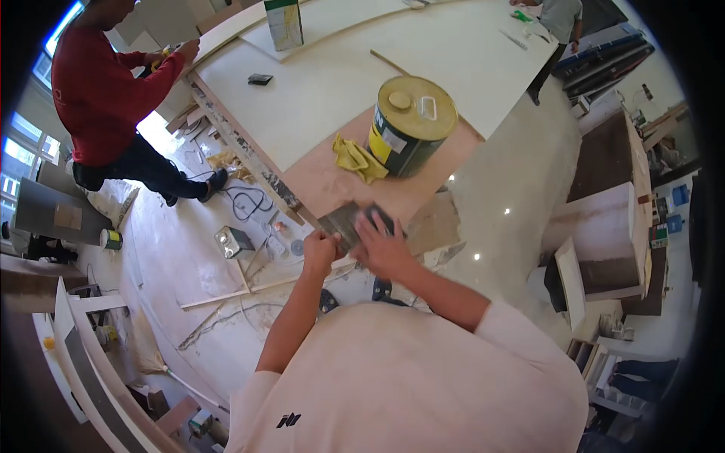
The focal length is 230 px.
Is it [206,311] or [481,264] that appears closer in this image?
[206,311]

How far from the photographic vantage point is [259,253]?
1308mm

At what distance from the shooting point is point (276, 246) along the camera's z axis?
4.329 feet

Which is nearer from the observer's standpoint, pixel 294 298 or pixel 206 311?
pixel 294 298

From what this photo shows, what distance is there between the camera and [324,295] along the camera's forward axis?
1285mm

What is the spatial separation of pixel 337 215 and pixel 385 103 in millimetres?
280

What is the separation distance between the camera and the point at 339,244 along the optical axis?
53.2 centimetres

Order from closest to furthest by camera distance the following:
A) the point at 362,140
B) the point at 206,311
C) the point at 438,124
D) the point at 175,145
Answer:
the point at 438,124
the point at 362,140
the point at 206,311
the point at 175,145

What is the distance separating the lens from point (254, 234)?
129.9 cm

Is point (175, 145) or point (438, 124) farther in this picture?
point (175, 145)

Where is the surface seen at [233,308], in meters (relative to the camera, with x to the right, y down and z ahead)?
(-0.761, 0.503, 1.259)

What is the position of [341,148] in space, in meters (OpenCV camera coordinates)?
(-0.032, -0.200, 0.558)

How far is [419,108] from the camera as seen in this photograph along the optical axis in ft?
1.29

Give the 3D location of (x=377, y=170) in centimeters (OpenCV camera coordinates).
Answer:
(5.7, -14.0, 55.1)

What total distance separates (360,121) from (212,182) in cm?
115.7

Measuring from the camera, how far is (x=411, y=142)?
0.40 m

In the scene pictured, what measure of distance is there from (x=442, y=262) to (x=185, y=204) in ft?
5.80

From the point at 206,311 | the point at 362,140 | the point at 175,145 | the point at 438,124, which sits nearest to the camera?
the point at 438,124

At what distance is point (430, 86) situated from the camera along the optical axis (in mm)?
400

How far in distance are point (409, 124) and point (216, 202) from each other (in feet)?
4.54

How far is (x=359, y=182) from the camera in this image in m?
0.56

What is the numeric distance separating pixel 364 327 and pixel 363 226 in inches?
9.89

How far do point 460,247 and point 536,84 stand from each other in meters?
2.33
